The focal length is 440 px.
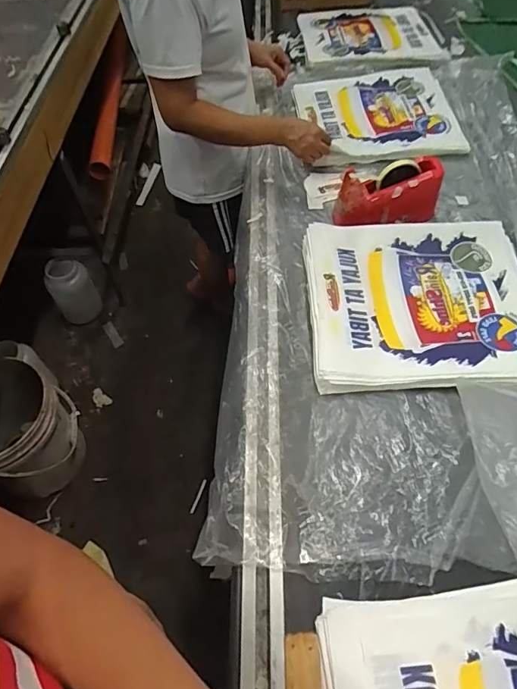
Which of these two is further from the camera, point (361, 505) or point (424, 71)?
point (424, 71)

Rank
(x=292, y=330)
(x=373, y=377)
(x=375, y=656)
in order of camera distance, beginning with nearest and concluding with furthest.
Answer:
(x=375, y=656) → (x=373, y=377) → (x=292, y=330)

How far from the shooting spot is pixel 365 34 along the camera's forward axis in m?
1.201

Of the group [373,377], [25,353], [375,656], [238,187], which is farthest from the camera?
[25,353]

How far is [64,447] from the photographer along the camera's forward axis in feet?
4.375

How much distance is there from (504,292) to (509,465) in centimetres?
32.8

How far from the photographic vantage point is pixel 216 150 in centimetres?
101.7

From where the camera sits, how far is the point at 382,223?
853 mm

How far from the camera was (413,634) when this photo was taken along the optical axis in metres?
0.496

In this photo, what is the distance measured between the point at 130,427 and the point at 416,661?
48.56 inches

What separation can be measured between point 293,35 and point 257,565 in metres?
1.305

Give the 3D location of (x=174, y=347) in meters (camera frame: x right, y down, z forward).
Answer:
(-0.320, 0.012, 1.701)

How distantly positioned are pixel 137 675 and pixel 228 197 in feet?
3.243

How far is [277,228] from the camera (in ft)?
2.863

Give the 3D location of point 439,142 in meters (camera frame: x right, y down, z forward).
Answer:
(0.408, -0.455, 1.000)

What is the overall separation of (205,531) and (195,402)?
0.947 m

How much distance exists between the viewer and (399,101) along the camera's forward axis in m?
1.075

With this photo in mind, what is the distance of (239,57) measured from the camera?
901 millimetres

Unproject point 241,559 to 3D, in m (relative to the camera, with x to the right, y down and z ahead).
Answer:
(-0.021, 0.267, 0.553)

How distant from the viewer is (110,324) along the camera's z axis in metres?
1.771

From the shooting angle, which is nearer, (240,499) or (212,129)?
(240,499)

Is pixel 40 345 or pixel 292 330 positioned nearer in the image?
pixel 292 330

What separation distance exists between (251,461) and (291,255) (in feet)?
1.357
